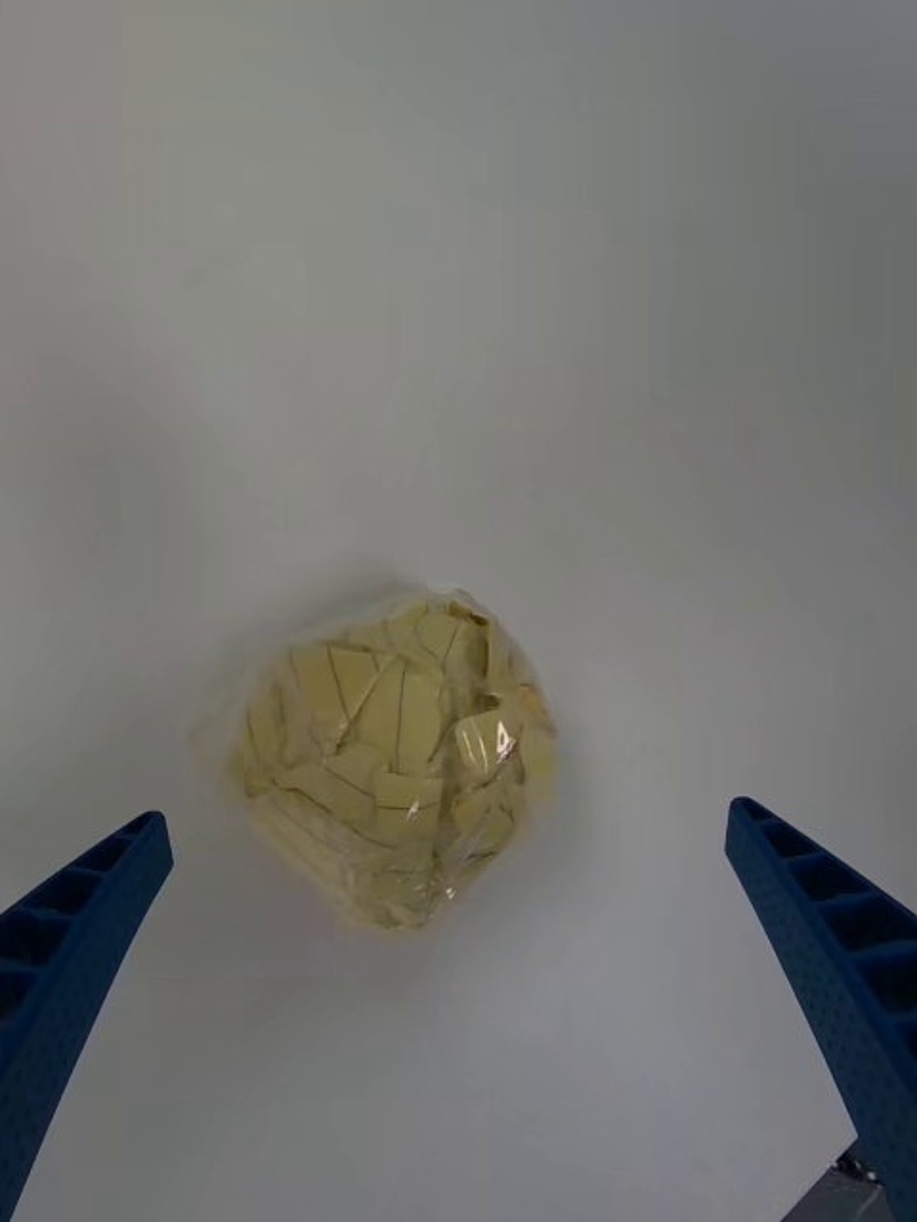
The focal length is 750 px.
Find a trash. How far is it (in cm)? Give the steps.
Location: (394, 755)
Opposite edges: (290, 854), (508, 636)
Apparent size = √((508 - 290)² + (854 - 636)²) = 308 px
True size ≈ 5.8 cm
Distance from the camera = focal length · true size / apparent size = 750 · 5.8 / 308 = 14.1 cm
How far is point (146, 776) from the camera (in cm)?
18.1
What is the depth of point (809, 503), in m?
0.22
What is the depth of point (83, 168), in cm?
20.0
